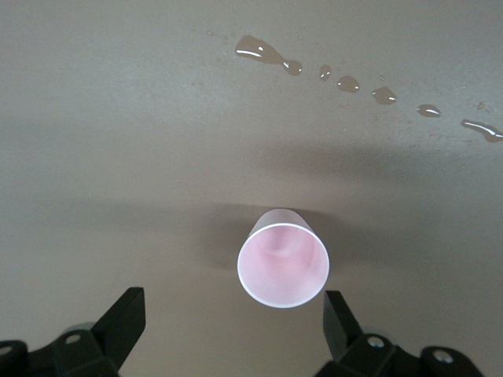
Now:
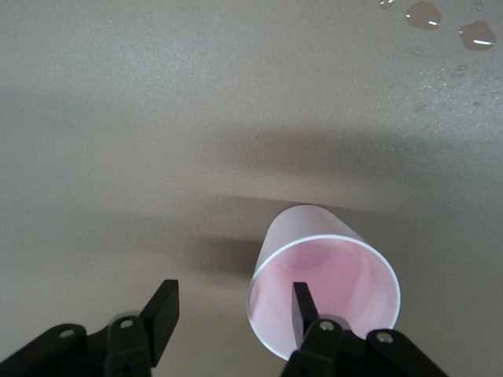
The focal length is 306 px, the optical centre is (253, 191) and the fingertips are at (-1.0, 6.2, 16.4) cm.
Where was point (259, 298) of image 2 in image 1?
[245, 263]
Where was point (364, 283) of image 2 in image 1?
[307, 261]
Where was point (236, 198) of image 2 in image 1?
[233, 205]
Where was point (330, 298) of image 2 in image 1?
[288, 272]
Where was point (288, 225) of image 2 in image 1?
[265, 221]
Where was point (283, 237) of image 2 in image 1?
[260, 227]
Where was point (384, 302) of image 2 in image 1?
[318, 276]
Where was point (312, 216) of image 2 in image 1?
[282, 215]
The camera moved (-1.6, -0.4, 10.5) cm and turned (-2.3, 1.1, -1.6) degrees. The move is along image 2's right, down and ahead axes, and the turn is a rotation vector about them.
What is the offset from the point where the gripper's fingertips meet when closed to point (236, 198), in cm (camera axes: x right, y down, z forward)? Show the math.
In image 1: (233, 205)
Lens distortion: small
Corrected for the turn = (233, 205) rotated by (2.3, -1.1, 1.6) degrees = (227, 192)
Disparity in x = 227 - 236 = -9 px, too small to triangulate
Depth by eye: about 22.8 cm
Right of the camera = (x - centre x) * depth / focal length = (236 - 253) * 22.8 / 306 = -1.3 cm
Down from the camera = (y - centre y) * depth / focal length = (198 - 191) * 22.8 / 306 = 0.5 cm
From the fingertips = (right, down, depth) - fingertips = (-1.3, 0.5, 22.8) - (-1.0, 6.2, 16.4) = (-0.3, -5.7, 6.4) cm
Between the fingers? no
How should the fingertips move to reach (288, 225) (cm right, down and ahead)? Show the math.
In image 1: (265, 221)
Lens distortion: small
Corrected for the turn = (265, 221) rotated by (2.3, -1.1, 1.6) degrees = (258, 209)
Disparity in x = 258 - 288 = -30 px
Pixels from centre = 258 - 253 = 5 px
Depth = (focal length * move right - pixels from centre * move ahead) / disparity = (306 * (-1.6) - 5 * 10.5) / (-30) = (-489.6 - 52.5) / (-30) = -542.1 / (-30) = 18.1 cm
Right of the camera = (x - centre x) * depth / focal length = (288 - 253) * 18.1 / 306 = 2.1 cm
Down from the camera = (y - centre y) * depth / focal length = (225 - 191) * 18.1 / 306 = 2.0 cm
From the fingertips = (right, down, depth) - fingertips = (2.1, 2.0, 18.1) - (-1.0, 6.2, 16.4) = (3.1, -4.2, 1.7) cm
Between the fingers? no
